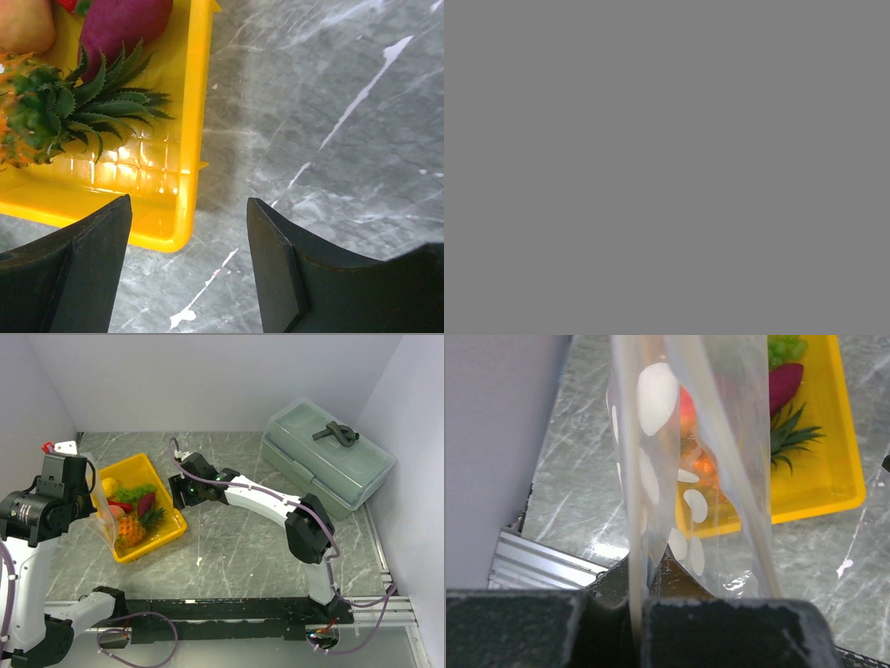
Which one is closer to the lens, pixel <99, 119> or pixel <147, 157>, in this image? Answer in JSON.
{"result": "pixel <99, 119>"}
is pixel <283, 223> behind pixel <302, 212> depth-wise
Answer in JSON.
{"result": false}
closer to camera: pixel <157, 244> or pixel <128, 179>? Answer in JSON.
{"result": "pixel <157, 244>"}
